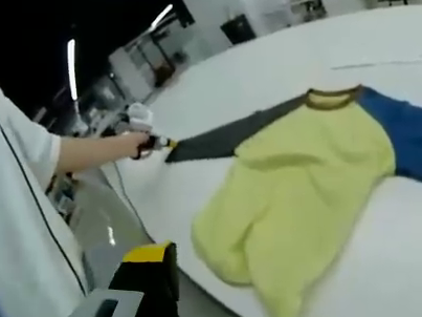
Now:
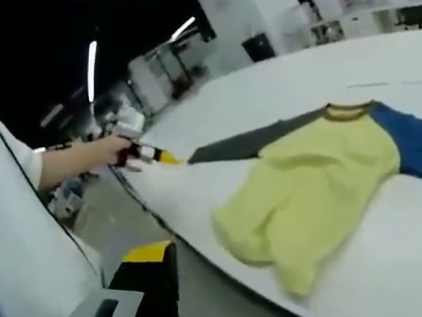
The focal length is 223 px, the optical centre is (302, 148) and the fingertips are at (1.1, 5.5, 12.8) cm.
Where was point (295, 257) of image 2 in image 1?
[278, 280]
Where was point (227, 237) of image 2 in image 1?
[205, 254]
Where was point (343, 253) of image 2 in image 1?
[333, 273]
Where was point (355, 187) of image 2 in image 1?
[344, 192]
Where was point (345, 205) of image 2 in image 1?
[333, 214]
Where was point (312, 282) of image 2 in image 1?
[299, 307]
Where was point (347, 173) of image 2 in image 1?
[334, 174]
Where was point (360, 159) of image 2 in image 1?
[349, 156]
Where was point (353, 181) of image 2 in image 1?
[342, 184]
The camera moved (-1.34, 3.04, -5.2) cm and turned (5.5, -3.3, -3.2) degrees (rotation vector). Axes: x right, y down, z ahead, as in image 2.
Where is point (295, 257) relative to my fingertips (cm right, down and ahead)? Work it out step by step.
Match in image 1: (278, 280)
Lens distortion: too large to triangulate
Depth ≈ 25.7 cm
Right of the camera ≈ -0.9 cm
Down from the camera ≈ 13.8 cm
From the fingertips = (right, down, depth) - fingertips = (-0.9, 13.8, 25.7) - (1.1, 5.5, 12.8) = (-2.0, 8.3, 12.9) cm
Between the fingers? no
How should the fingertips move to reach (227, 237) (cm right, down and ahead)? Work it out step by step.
Match in image 1: (205, 254)
Lens distortion: too large to triangulate
Depth ≈ 33.6 cm
Right of the camera ≈ -12.5 cm
Down from the camera ≈ 14.9 cm
From the fingertips = (right, down, depth) - fingertips = (-12.5, 14.9, 33.6) - (1.1, 5.5, 12.8) = (-13.6, 9.4, 20.8) cm
Between the fingers? no
